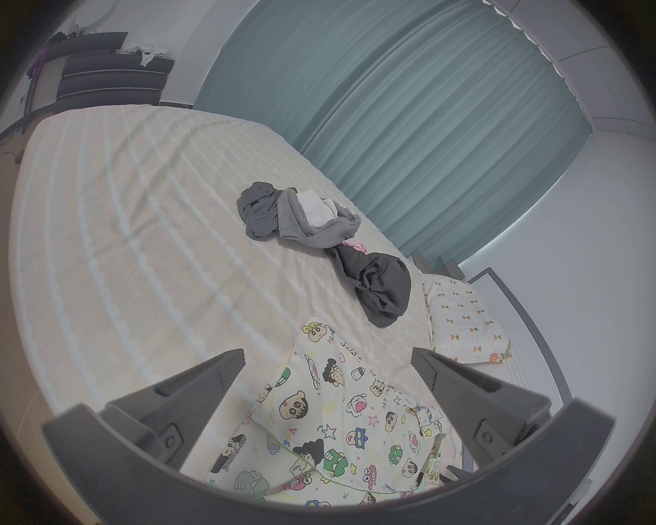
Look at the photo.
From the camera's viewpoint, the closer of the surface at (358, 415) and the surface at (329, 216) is the surface at (358, 415).
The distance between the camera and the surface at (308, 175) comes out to 37.5 inches.
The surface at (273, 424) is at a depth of 7.5 inches.
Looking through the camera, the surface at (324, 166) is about 53.8 inches away.
